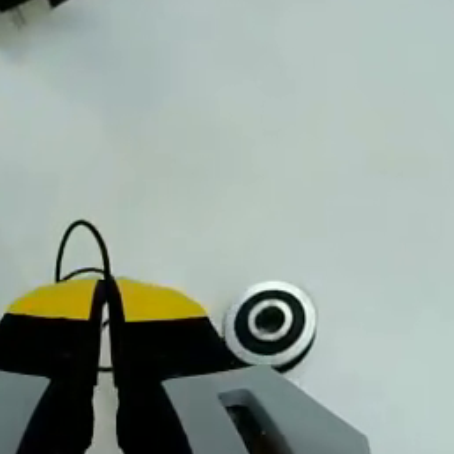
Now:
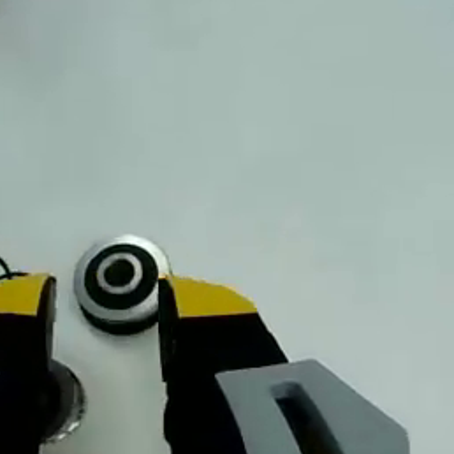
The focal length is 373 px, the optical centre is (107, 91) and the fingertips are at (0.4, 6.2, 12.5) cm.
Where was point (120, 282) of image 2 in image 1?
[271, 328]
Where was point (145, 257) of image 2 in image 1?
[292, 302]
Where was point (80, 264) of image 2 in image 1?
[230, 309]
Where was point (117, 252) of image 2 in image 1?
[266, 299]
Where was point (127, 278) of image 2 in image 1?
[278, 325]
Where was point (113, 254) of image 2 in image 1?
[262, 300]
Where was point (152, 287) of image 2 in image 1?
[301, 331]
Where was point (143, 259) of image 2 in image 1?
[291, 304]
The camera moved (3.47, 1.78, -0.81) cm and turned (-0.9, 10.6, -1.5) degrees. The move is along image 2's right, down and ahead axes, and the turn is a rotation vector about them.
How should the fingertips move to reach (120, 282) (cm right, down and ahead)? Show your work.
Match in image 1: (271, 328)
Lens distortion: too large to triangulate
Depth by eye: about 14.0 cm
Right of the camera: about 0.5 cm
Down from the camera: about 7.9 cm
Offset = (right, down, depth) - fingertips = (0.5, 7.9, 14.0) - (0.4, 6.2, 12.5) = (0.1, 1.7, 1.5) cm
Between the fingers? maybe
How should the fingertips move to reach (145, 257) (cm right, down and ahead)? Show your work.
Match in image 1: (292, 302)
Lens distortion: too large to triangulate
Depth by eye: about 14.6 cm
Right of the camera: about 1.6 cm
Down from the camera: about 7.0 cm
Offset = (right, down, depth) - fingertips = (1.6, 7.0, 14.6) - (0.4, 6.2, 12.5) = (1.2, 0.8, 2.1) cm
Between the fingers? no
